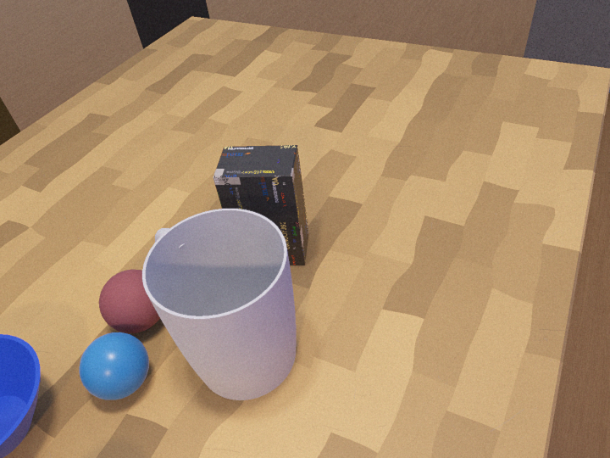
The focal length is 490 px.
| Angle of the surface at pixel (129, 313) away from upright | 29 deg |
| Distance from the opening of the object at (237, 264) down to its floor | 0.091 meters |
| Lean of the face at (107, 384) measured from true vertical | 26 deg |
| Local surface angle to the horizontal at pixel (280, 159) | 0 deg |
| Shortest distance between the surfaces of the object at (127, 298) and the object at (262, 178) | 0.057 meters |
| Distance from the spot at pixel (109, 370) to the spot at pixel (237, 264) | 0.095 meters |
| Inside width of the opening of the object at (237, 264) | 0.072 meters |
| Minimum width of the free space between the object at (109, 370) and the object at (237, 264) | 0.024 meters |
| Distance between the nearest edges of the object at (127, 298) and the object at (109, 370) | 0.006 meters |
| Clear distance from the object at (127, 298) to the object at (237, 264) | 0.011 meters |
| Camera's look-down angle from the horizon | 45 deg |
